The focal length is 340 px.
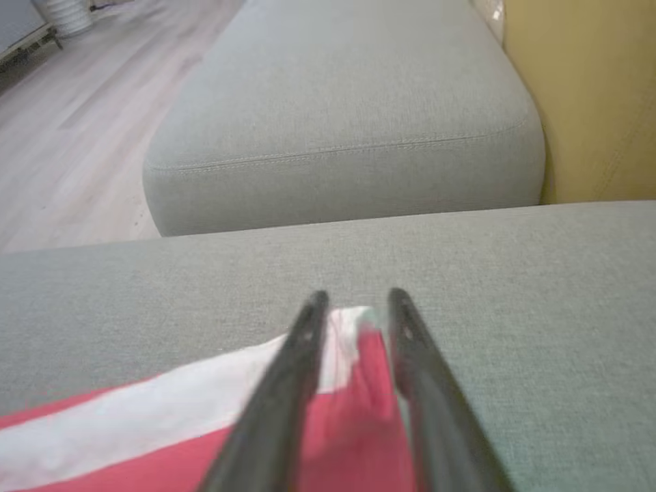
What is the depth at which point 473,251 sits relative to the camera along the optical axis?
0.772ft

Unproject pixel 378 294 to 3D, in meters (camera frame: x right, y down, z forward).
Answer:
(0.033, 0.032, 0.218)

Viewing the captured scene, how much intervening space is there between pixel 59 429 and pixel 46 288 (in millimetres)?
164

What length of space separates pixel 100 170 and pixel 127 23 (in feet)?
6.67

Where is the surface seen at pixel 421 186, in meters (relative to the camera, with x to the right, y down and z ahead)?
(0.118, -0.075, 0.423)

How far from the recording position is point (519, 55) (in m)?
0.52

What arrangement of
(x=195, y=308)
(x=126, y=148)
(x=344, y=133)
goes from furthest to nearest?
1. (x=126, y=148)
2. (x=344, y=133)
3. (x=195, y=308)

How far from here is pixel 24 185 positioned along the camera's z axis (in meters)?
1.26

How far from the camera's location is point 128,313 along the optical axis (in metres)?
0.25

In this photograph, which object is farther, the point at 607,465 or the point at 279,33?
the point at 279,33

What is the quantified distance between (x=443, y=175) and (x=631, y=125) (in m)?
0.19

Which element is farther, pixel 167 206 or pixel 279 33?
pixel 279 33

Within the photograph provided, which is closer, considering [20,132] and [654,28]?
[654,28]

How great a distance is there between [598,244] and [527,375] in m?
0.12

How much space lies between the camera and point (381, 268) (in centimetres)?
23.6

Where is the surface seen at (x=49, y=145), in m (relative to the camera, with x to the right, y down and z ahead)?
(-1.114, -0.400, 1.434)

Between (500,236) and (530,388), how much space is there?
0.392 ft

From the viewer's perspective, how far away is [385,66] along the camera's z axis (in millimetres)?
484

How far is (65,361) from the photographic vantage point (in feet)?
0.74

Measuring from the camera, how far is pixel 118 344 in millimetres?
228

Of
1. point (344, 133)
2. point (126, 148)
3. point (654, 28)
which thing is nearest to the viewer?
point (654, 28)

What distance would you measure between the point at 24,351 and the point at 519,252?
1.164 ft

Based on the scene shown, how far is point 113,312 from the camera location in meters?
0.25
